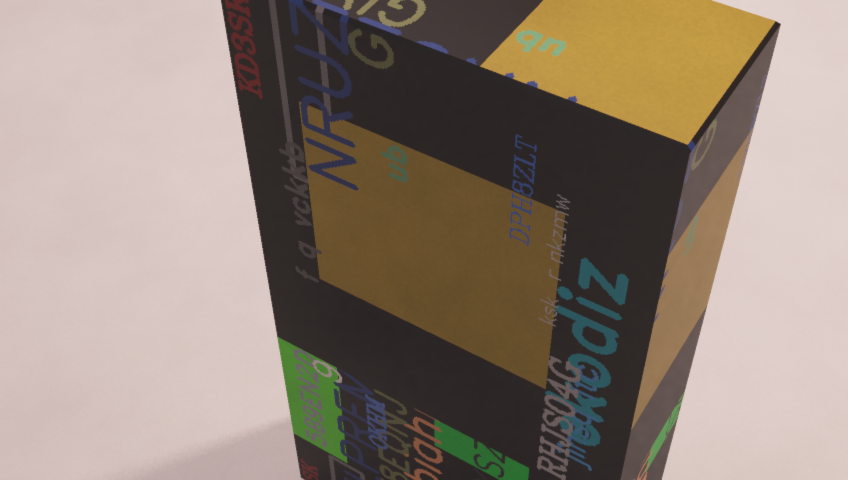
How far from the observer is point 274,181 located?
23.5 cm

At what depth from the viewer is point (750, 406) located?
340mm

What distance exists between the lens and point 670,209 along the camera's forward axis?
0.178 meters

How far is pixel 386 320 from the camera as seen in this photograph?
24.5 centimetres

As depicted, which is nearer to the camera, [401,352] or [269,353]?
[401,352]

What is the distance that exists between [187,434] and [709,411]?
0.508 ft

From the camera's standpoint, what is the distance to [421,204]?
0.212 metres

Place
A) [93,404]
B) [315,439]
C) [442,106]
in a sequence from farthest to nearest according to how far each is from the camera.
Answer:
[93,404], [315,439], [442,106]

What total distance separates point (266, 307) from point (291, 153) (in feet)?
0.495

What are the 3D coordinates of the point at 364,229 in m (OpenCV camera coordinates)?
(-0.012, -0.002, 0.228)

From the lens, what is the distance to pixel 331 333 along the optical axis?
0.858ft

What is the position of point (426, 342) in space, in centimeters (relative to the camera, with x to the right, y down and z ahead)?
(0.1, 2.2, 24.2)

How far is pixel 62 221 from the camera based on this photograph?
1.301ft

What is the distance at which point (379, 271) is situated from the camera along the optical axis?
0.769 ft

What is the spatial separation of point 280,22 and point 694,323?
106 millimetres

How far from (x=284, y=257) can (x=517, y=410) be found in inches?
2.41

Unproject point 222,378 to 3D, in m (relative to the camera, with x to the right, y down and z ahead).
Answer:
(-0.062, 0.043, 0.349)

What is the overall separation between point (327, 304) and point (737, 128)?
10.2cm

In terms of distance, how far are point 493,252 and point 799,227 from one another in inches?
8.48

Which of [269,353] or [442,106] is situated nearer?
[442,106]

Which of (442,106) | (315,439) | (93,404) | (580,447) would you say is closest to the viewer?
(442,106)

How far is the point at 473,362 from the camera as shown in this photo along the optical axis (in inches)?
9.31
